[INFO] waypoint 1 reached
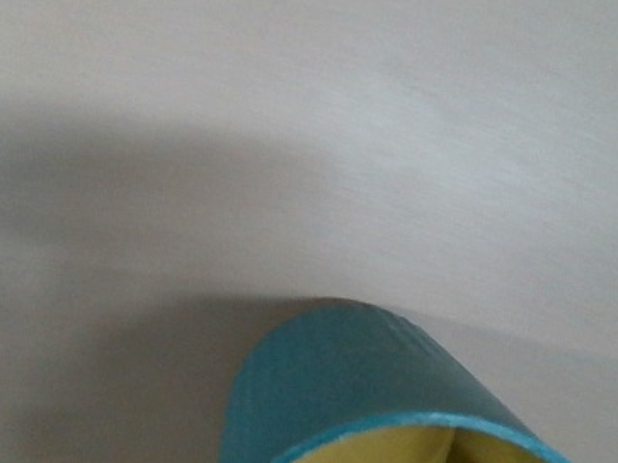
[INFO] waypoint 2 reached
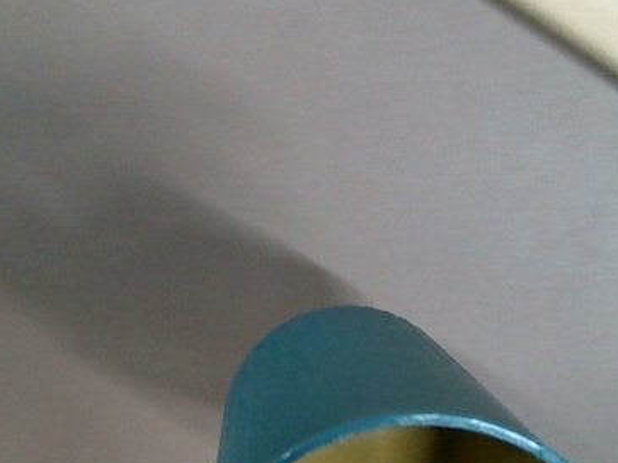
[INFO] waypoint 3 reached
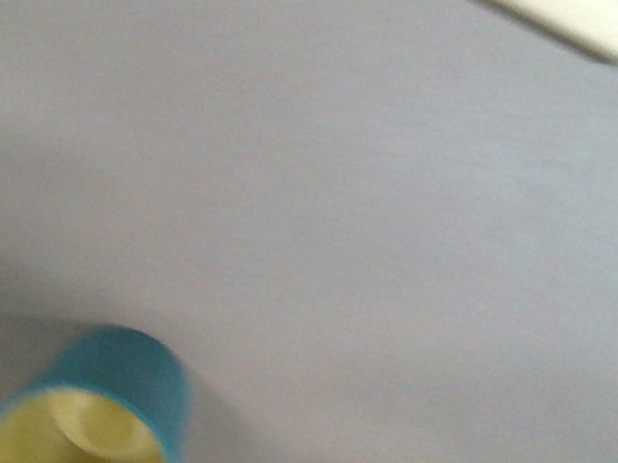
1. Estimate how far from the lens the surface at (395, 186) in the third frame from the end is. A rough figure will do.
The camera is 21 cm from the surface at (395, 186) in the third frame from the end.
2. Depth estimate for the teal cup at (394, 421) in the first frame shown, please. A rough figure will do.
About 12 cm.
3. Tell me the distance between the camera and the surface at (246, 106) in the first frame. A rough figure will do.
Roughly 21 cm from the viewpoint.
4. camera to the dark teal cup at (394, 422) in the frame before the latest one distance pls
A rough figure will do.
I'd say 12 cm.
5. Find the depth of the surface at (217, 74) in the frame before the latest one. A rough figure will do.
26 cm, roughly.
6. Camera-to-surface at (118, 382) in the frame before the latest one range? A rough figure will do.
28 cm or so.
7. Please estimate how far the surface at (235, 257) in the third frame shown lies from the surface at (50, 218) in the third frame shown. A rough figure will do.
The distance is about 10 cm.
